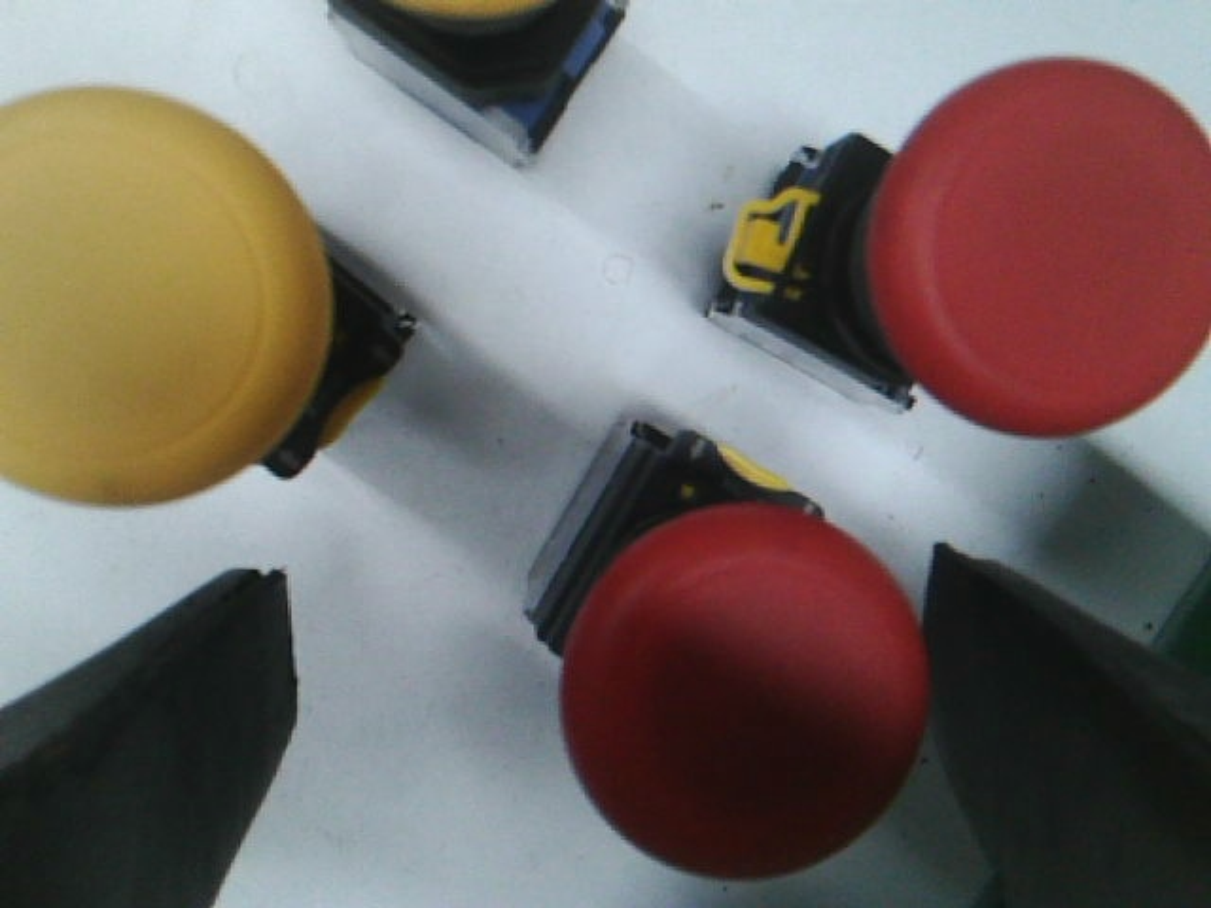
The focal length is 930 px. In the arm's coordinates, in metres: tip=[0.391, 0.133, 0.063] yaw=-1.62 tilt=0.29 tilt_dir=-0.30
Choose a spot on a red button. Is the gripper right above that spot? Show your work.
Red button: pixel (746, 672)
Where the gripper would land: (604, 680)
Offset right in the image ~ 0.011 m
Offset up in the image ~ 0.011 m
Image right, in the arm's axes = (cos(yaw), sin(yaw)) = (cos(-1.62), sin(-1.62)) = (-0.049, -0.999)
Image up, in the arm's axes = (-sin(yaw), cos(yaw)) = (0.999, -0.049)
Move = offset right * image right + offset up * image up = 0.011 * (-0.049, -0.999) + 0.011 * (0.999, -0.049) = (0.010, -0.012) m
Goal = tip + move = (0.391, 0.133) + (0.010, -0.012) = (0.401, 0.121) m
Distance to move = sqrt(0.010**2 + (-0.012)**2) = 0.016 m
Lined up (within 0.02 m)? 0.016 < 0.02, so yes
